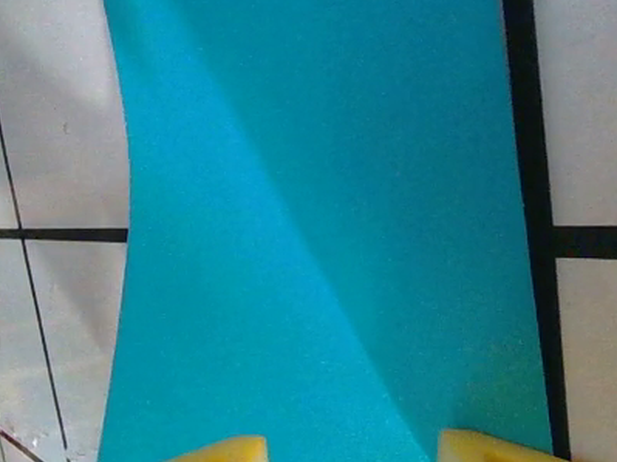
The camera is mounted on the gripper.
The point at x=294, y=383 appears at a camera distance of 0.12 m.
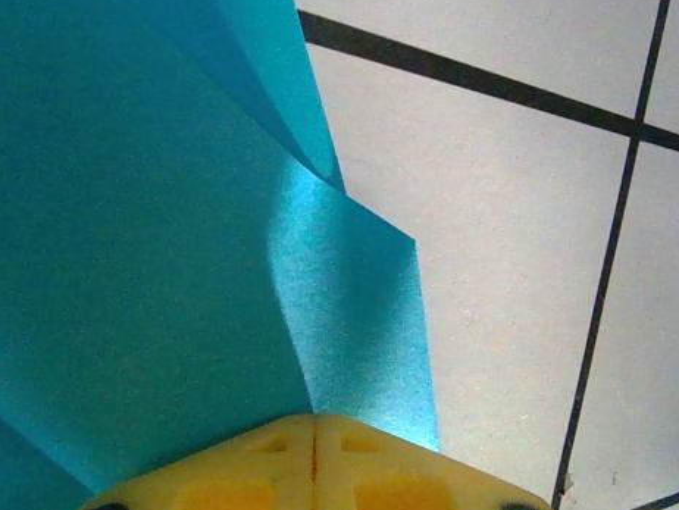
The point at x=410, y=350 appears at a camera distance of 0.10 m.
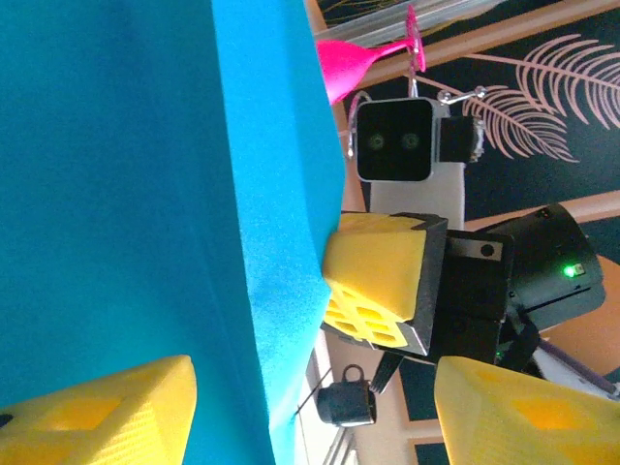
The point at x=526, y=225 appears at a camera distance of 0.24 m.
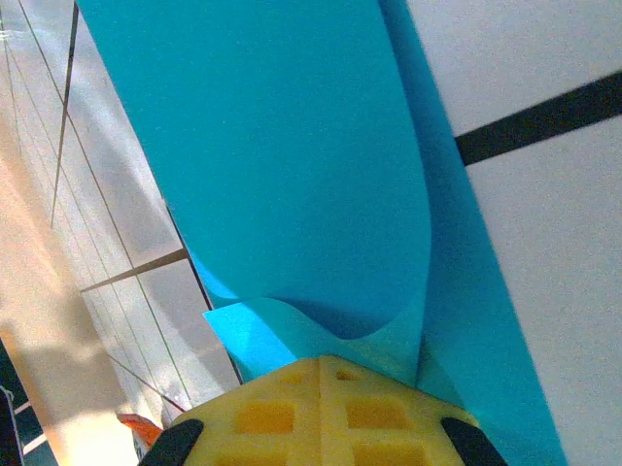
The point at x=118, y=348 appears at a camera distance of 0.43 m.
